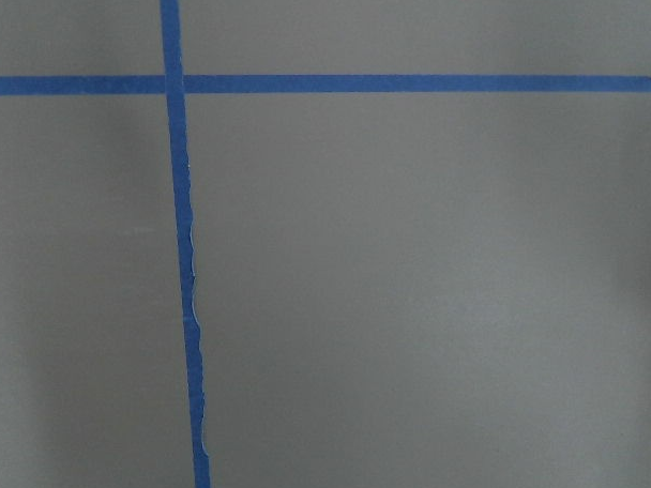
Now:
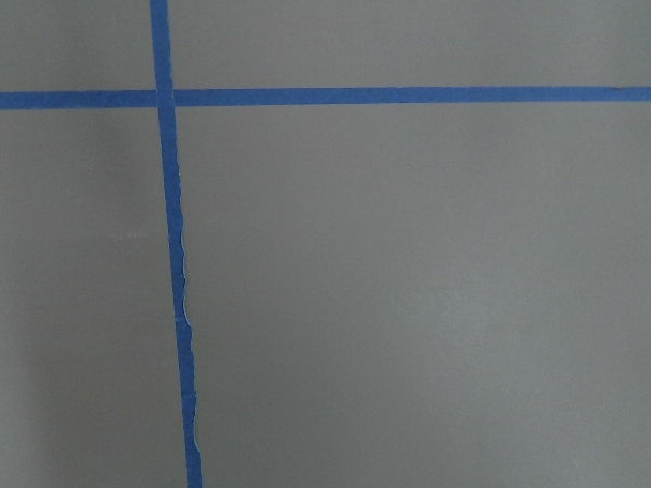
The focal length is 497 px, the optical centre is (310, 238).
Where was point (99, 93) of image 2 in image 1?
[104, 79]
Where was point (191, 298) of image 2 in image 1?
[200, 296]
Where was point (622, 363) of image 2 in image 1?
[650, 368]
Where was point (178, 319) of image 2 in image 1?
[186, 318]
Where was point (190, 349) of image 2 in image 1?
[198, 349]
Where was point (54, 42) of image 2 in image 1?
[56, 23]
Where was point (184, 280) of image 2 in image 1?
[193, 278]
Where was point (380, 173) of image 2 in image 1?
[401, 167]
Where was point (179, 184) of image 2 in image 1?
[188, 176]
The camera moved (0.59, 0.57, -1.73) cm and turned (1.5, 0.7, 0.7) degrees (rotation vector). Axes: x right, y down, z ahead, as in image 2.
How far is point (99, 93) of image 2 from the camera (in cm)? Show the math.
In image 1: (104, 79)
Lens distortion: small
With the camera's turn undone = (104, 79) rotated by (-1.5, -0.7, -0.7) degrees = (97, 95)
Parallax in x = 97 - 99 = -2 px, too small to triangulate
Depth ≈ 29.1 cm
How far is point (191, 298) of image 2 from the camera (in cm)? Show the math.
In image 1: (200, 296)
Lens distortion: small
With the camera's turn undone = (200, 296) rotated by (-1.5, -0.7, -0.7) degrees = (194, 311)
Parallax in y = 311 - 298 = 13 px
Pixels from centre = 311 - 238 = 73 px
Depth = (focal length · move down - pixels from centre · move ahead) / parallax = (497 · 0.57 - 73 · (-1.73)) / 13 = (283.29 - (-126.29)) / 13 = 409.58 / 13 = 31.5 cm
